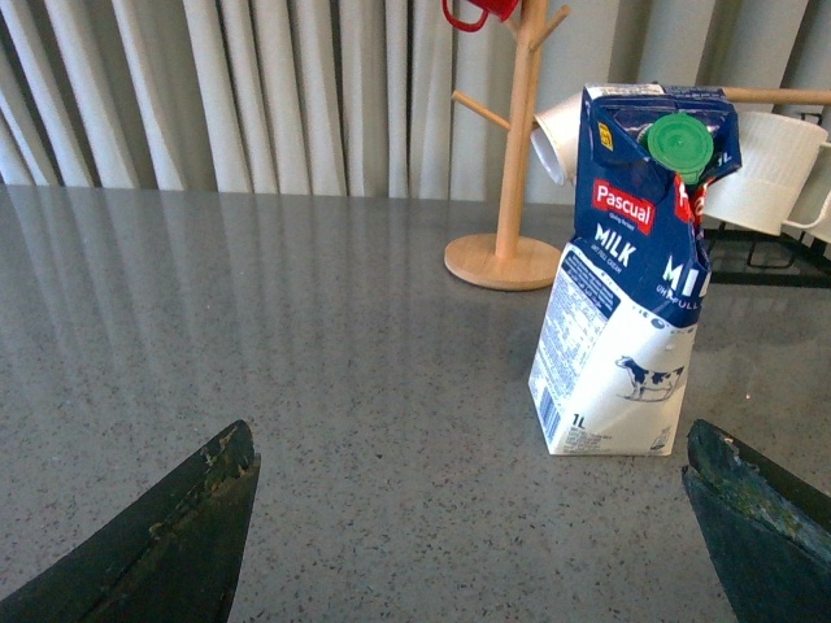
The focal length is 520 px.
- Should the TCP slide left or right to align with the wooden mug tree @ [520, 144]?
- I'm going with right.
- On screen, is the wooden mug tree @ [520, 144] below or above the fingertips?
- The wooden mug tree @ [520, 144] appears above the fingertips in the picture.
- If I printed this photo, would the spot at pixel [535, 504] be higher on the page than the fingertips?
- No.
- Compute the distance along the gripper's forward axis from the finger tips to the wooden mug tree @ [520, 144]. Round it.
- The wooden mug tree @ [520, 144]: 16 in.
